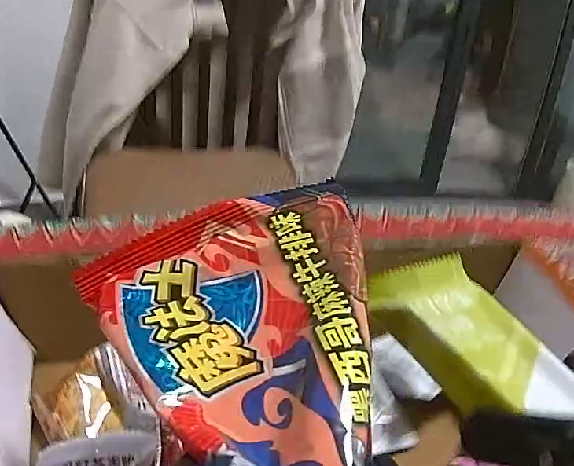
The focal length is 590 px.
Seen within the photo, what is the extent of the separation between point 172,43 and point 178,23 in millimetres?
36

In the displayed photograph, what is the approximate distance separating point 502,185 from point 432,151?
1.510ft

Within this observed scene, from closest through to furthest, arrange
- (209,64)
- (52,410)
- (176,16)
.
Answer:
1. (52,410)
2. (176,16)
3. (209,64)

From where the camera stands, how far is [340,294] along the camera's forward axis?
0.147 metres

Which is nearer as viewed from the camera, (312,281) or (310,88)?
(312,281)

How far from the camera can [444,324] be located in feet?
0.609

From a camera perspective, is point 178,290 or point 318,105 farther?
point 318,105

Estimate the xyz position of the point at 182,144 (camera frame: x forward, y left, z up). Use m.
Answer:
(1.091, 0.196, 0.170)

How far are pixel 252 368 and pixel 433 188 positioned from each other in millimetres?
2117

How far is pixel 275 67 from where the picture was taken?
1047mm

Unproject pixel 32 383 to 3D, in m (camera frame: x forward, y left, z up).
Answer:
(0.279, 0.134, -0.075)

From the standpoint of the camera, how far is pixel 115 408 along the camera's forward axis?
24.7cm

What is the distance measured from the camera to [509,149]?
247.6 cm

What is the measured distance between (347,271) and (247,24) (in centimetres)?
93.8

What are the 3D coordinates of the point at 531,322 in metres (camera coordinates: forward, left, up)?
(0.326, -0.146, -0.050)

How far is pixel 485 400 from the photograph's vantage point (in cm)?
17.2

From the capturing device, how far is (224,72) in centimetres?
104.5

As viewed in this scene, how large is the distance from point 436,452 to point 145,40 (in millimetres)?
855

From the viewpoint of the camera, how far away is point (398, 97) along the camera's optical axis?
2.106 m

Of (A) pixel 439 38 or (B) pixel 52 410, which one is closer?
(B) pixel 52 410

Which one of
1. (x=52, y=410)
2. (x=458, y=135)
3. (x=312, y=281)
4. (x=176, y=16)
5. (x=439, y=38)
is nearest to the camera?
(x=312, y=281)

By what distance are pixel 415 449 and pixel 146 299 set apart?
0.183 meters

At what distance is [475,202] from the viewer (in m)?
2.202
